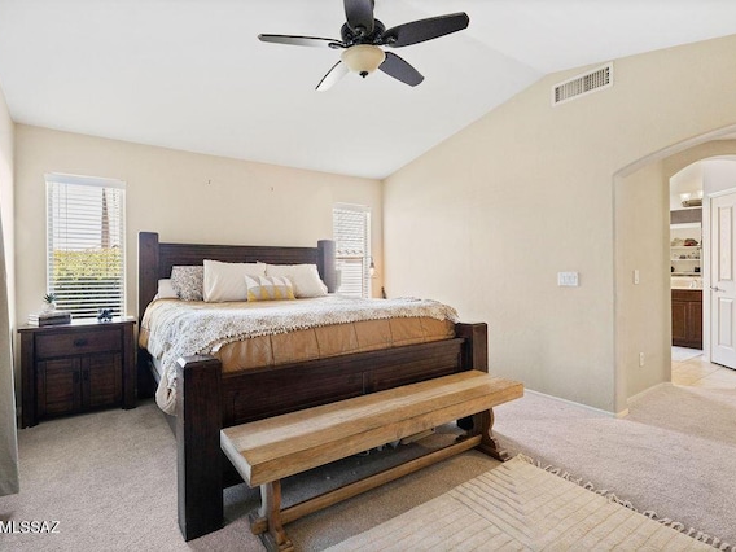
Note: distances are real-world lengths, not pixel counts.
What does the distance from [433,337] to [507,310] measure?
5.24ft

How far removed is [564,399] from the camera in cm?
343

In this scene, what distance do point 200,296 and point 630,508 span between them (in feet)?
11.9

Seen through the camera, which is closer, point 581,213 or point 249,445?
point 249,445

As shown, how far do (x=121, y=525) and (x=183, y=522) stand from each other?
0.33 meters

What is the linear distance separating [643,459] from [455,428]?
3.83 ft

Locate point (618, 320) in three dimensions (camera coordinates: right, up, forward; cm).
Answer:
(206, -37, 311)

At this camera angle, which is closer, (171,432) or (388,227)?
(171,432)

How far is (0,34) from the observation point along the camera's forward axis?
2266 mm

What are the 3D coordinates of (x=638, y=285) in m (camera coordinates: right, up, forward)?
(2.62, -0.09, 3.66)

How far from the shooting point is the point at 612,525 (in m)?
1.75

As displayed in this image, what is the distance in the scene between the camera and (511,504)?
1.89 meters

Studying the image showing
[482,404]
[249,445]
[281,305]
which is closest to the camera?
[249,445]

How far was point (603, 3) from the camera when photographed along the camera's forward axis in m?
2.35

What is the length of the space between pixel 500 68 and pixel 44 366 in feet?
15.0

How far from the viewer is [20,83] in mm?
2708

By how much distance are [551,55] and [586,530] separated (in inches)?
131

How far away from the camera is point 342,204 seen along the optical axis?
5235 millimetres

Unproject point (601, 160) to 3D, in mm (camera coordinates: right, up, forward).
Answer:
(1959, 973, 3162)

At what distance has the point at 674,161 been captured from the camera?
12.7ft

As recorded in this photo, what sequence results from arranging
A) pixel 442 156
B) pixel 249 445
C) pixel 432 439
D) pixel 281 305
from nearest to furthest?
pixel 249 445 → pixel 432 439 → pixel 281 305 → pixel 442 156

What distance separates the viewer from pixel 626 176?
3.19 meters
